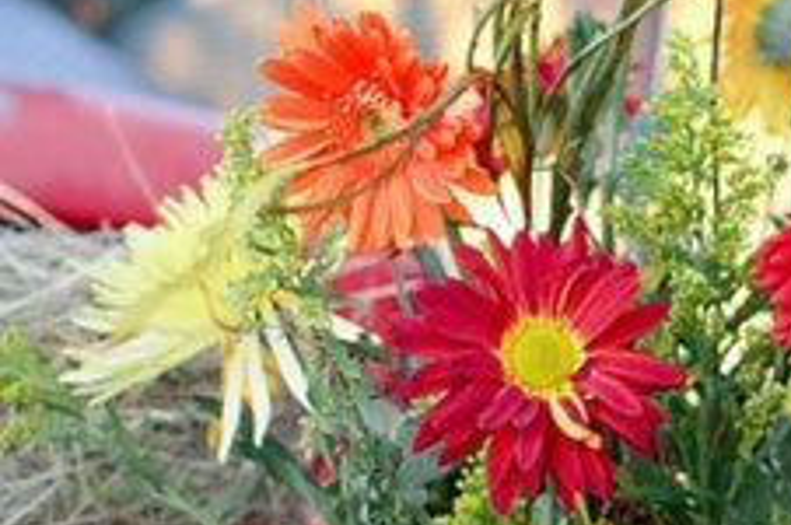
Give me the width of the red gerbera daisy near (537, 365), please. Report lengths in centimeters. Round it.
About 10 cm, judging by the image.
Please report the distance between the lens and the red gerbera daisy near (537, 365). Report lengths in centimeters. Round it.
Approximately 123 cm.
